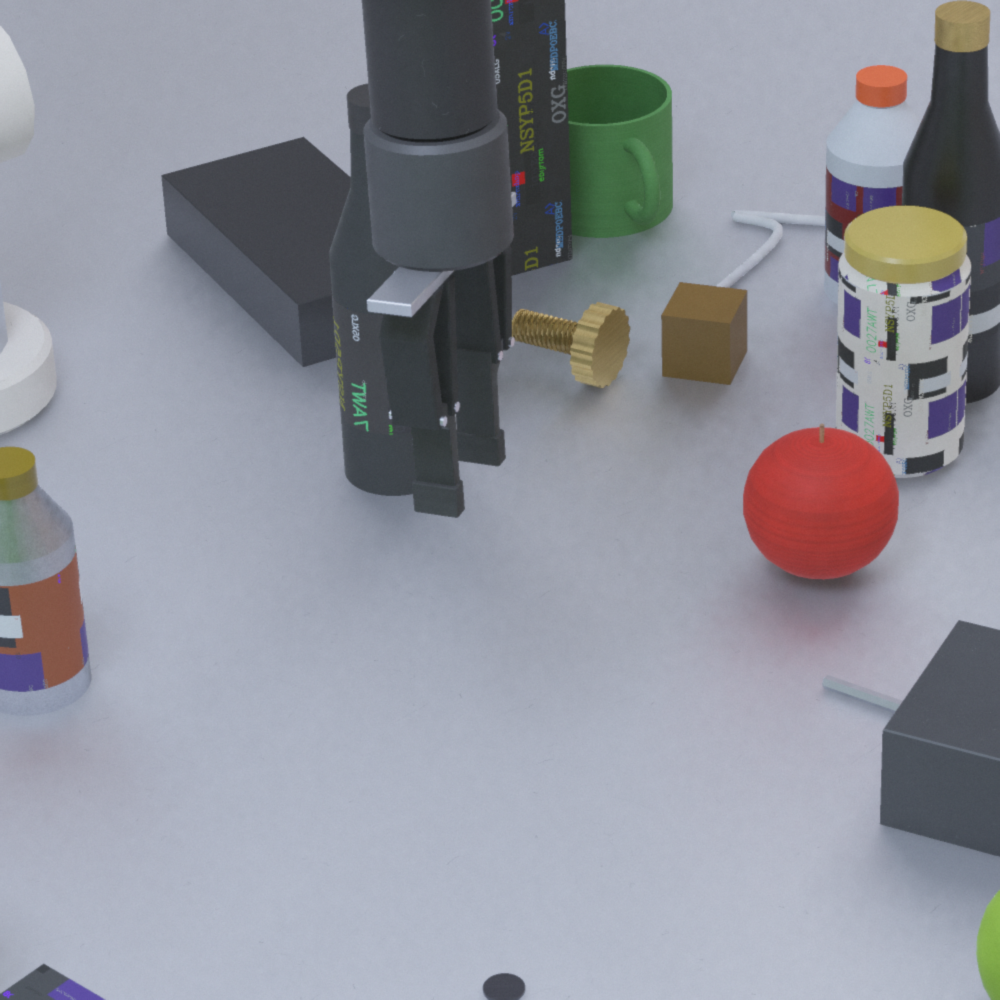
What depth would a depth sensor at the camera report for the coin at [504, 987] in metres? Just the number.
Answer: 1.56
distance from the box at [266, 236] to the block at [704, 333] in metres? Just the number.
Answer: 0.28
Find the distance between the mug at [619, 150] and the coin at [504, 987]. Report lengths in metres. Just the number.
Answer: 0.73
